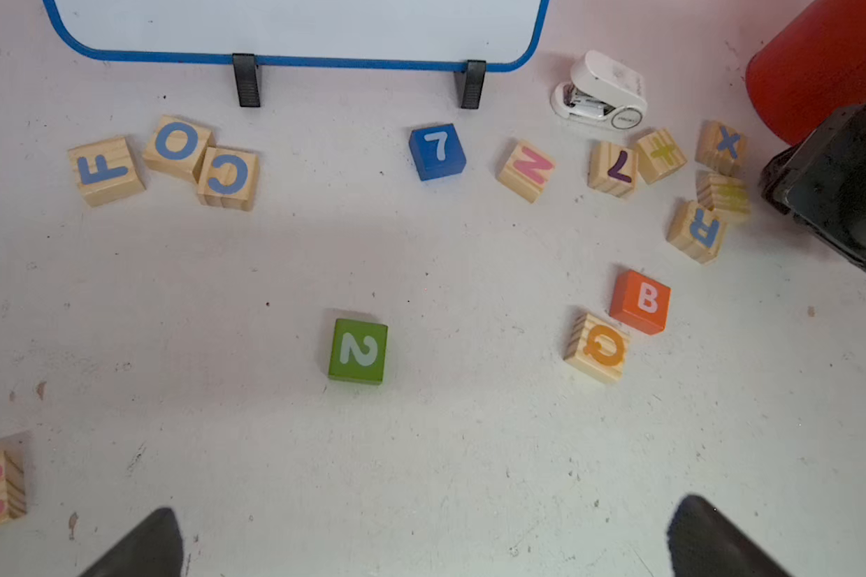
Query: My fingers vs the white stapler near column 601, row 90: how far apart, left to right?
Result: Approximately 5.4 inches right.
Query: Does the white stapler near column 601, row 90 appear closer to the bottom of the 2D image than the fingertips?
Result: No.
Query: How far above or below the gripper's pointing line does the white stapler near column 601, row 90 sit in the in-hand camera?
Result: Roughly 1.8 inches up.
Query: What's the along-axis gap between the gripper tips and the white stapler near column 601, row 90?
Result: 11.1 inches from the fingertips.
